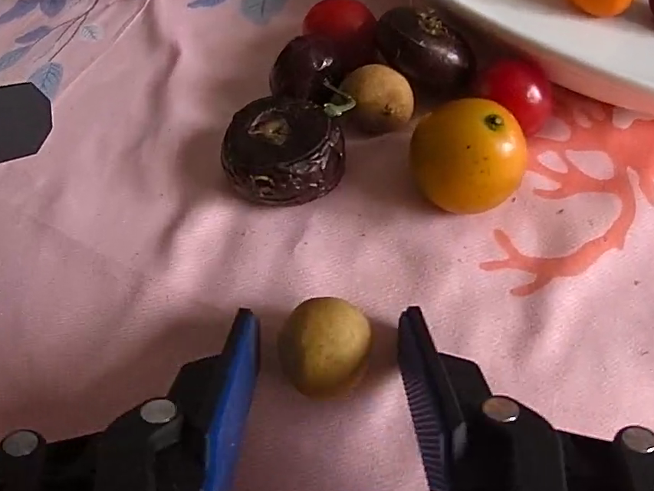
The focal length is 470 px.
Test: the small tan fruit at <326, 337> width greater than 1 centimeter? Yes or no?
yes
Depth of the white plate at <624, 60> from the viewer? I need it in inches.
approx. 7.0 inches
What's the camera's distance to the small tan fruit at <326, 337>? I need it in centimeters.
approx. 10.9 centimeters
